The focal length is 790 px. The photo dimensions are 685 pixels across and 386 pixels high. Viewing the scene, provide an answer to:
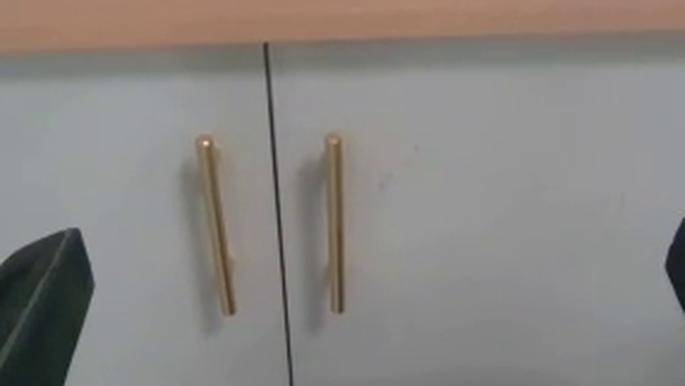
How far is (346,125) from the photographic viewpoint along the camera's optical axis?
49.6 cm

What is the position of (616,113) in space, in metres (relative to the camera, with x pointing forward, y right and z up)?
(0.507, 0.173, 0.049)

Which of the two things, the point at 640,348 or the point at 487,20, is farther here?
the point at 640,348

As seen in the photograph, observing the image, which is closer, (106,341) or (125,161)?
(125,161)

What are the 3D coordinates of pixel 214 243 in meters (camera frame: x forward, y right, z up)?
(0.512, -0.085, -0.033)

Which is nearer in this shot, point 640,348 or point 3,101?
point 3,101

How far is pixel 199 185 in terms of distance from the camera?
1.685 ft

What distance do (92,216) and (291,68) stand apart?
0.171m

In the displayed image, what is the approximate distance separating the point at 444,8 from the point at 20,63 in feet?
0.796

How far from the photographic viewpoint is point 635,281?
59.8 centimetres

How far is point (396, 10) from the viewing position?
44.2cm

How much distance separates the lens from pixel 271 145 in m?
0.499

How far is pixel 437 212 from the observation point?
1.785 feet

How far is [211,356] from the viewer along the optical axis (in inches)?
24.00

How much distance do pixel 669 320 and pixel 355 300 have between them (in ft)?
0.836

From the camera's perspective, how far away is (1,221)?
0.518m

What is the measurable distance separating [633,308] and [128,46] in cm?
42.3

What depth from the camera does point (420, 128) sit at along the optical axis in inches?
19.74

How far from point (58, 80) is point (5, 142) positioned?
5.8cm

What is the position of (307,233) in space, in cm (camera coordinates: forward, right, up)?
(54.5, -2.5, -2.9)
